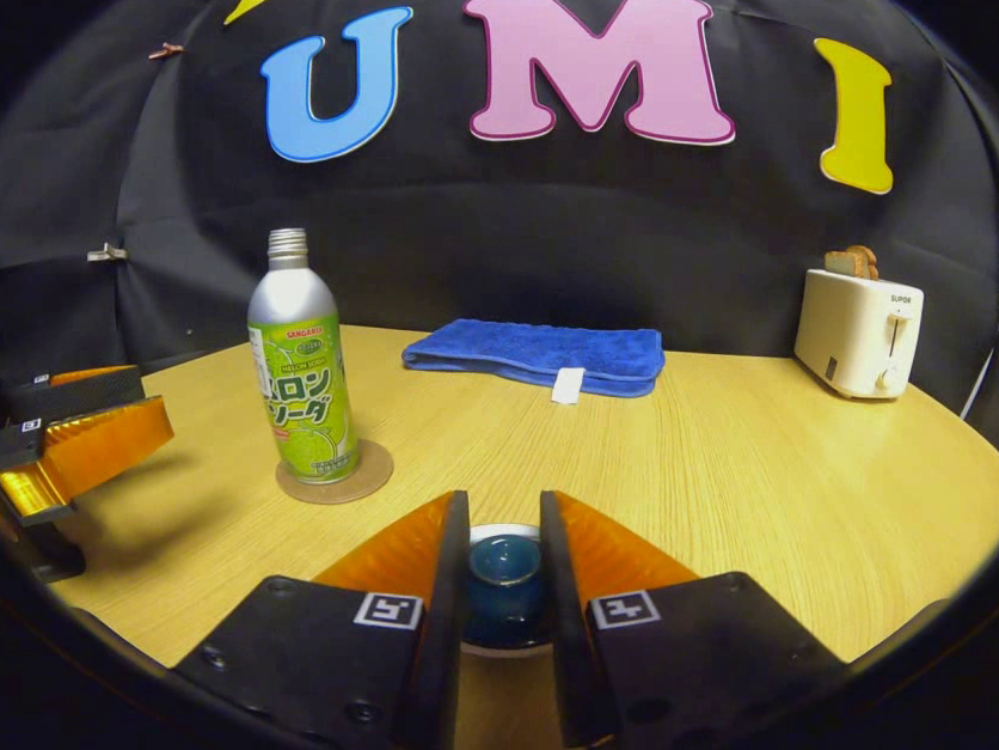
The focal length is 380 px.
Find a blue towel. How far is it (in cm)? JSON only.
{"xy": [508, 349], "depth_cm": 56.9}
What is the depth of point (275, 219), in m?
0.656
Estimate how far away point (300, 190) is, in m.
0.608
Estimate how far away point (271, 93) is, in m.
0.490
